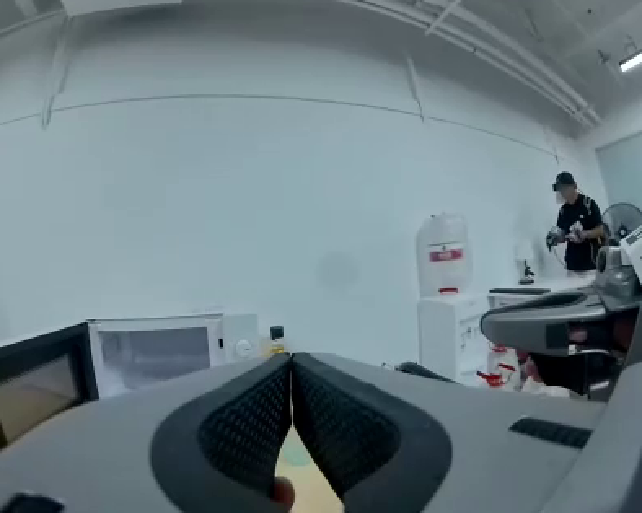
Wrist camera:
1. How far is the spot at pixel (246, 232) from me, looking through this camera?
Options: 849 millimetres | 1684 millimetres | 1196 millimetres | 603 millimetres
1196 millimetres
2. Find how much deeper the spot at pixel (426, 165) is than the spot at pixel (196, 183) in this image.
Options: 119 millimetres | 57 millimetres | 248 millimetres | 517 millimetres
517 millimetres
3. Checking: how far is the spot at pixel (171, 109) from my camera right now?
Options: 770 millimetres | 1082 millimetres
1082 millimetres
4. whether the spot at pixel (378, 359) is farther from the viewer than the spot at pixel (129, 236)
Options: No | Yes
Yes
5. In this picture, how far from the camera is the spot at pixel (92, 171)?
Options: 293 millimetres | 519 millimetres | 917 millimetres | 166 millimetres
917 millimetres
